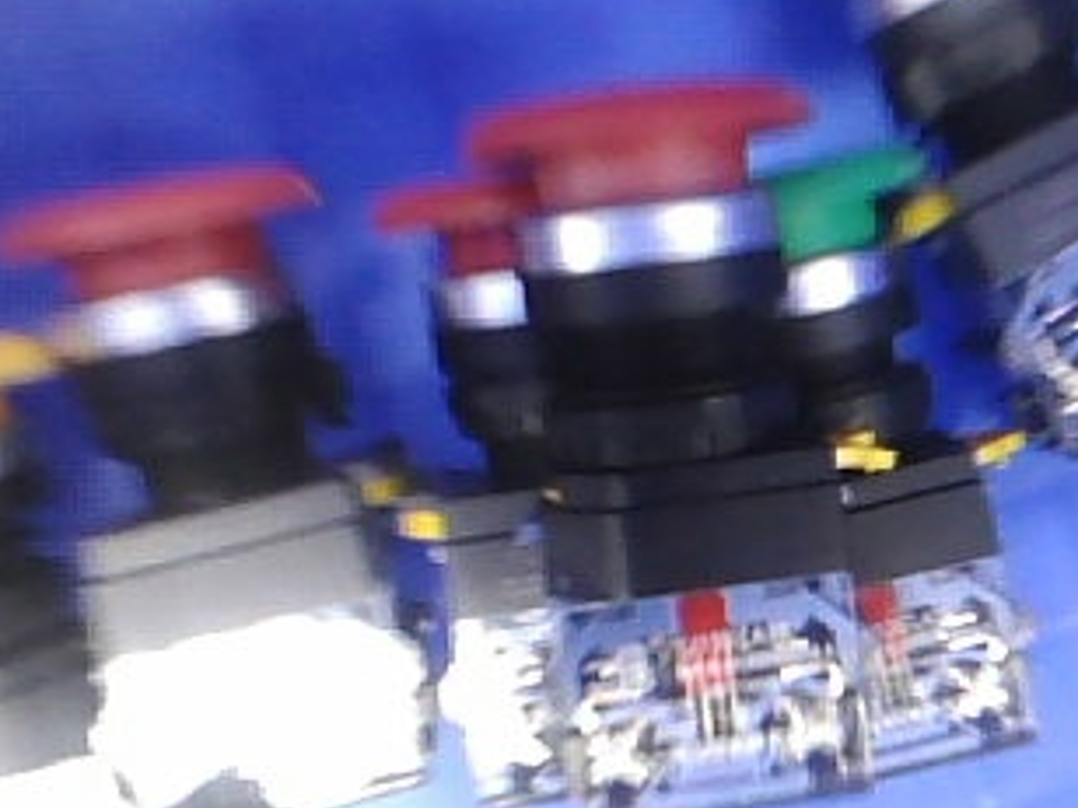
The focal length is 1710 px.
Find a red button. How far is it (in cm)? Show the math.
Pixel: (173, 229)
Edges: (147, 180), (160, 284)
Apparent size = √((160 - 147)² + (284 - 180)²) = 105 px
Physical size ≈ 1.1 cm
Depth = focal length · physical size / apparent size = 1710 · 1.1 / 105 = 17.9 cm
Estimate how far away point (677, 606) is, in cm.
17.5
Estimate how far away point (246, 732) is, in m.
0.19
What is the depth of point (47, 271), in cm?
21.5
